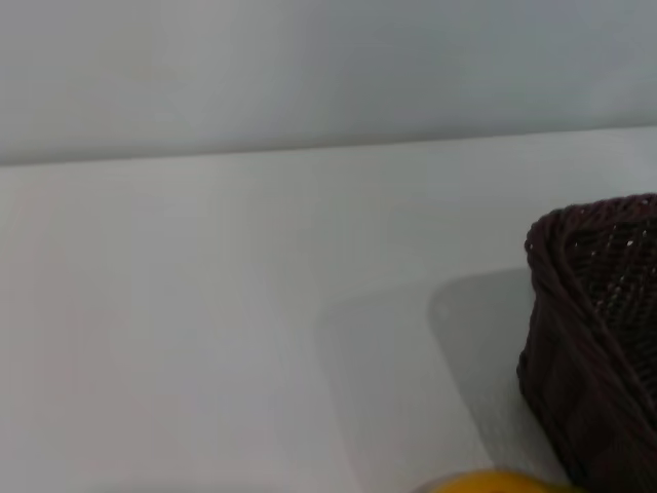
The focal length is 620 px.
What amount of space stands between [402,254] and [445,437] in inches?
4.96

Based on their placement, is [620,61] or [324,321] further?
[620,61]

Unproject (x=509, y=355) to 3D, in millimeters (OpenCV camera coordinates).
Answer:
(110, 63, 370)

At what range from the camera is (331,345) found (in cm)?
35.6

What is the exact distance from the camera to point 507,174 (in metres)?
0.484

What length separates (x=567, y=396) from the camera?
29.7 centimetres

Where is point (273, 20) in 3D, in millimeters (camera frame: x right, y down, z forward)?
(-31, -148, 407)

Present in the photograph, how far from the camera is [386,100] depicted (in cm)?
47.9

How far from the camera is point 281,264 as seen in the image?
1.282ft

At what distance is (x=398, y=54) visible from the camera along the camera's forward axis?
1.481ft

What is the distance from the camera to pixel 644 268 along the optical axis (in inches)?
13.34

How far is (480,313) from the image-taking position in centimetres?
38.8

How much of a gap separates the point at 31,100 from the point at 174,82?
0.091m

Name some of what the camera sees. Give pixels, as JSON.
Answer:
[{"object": "banana", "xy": [494, 483]}]

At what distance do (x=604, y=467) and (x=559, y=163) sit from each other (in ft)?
0.927

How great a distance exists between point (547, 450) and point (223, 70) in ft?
1.010

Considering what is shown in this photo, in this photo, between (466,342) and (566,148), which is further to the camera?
(566,148)

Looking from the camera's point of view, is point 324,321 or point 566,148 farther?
point 566,148
